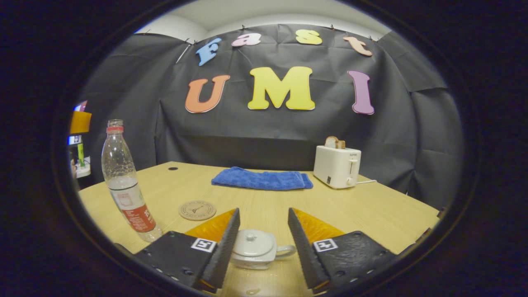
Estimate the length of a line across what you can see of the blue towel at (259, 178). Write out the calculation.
True size: about 37.8 cm
Endpoints: (217, 175), (312, 183)
Apparent size = sqrt((312 - 217)^2 + (183 - 175)^2) = 95 px
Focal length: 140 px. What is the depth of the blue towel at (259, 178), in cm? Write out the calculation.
Depth = focal length * true size / apparent size = 140 * 37.8 / 95 = 55.7 cm
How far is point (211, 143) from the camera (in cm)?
80.7
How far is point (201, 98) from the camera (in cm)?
78.9
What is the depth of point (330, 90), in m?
0.589
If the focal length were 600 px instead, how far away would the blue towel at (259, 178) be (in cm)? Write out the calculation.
Depth = focal length * true size / apparent size = 600 * 37.8 / 95 = 238.7 cm
